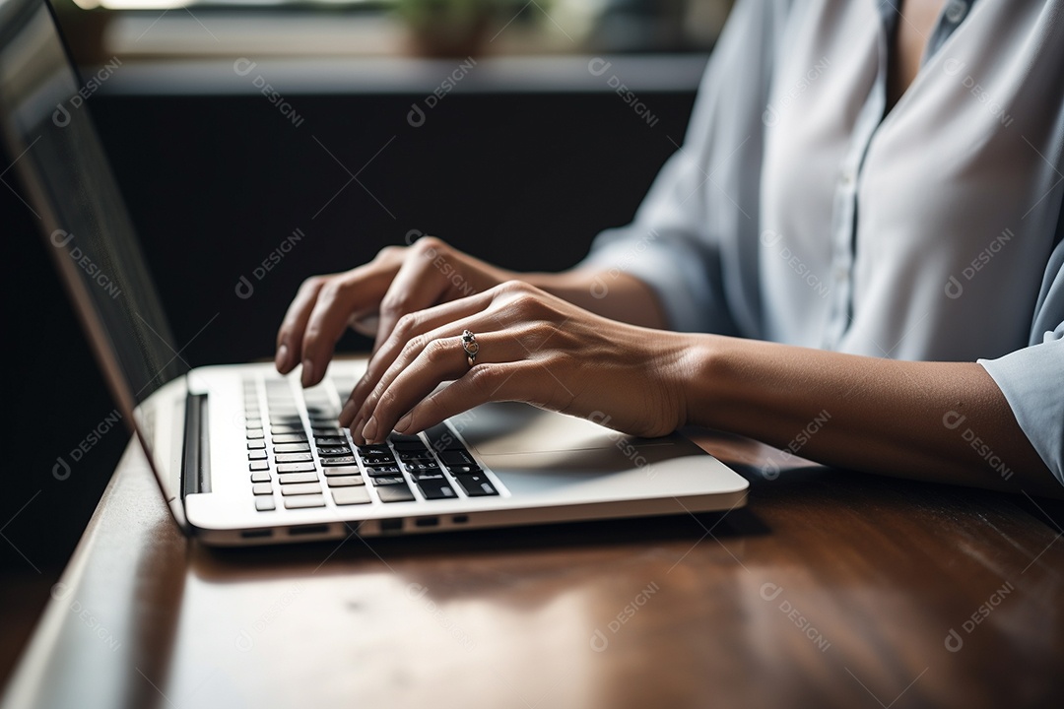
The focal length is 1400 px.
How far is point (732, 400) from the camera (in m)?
0.656
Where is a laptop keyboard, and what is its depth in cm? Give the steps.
Position in the image: (340, 463)
Edge pixels: (246, 432), (497, 488)
Apparent size = √((497 - 246)² + (488 - 432)²) = 257 px
Real size ≈ 11.5 cm
Distance = focal length · real size / apparent size = 1400 · 11.5 / 257 = 62.6 cm
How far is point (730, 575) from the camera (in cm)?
55.3
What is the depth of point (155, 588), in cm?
53.9
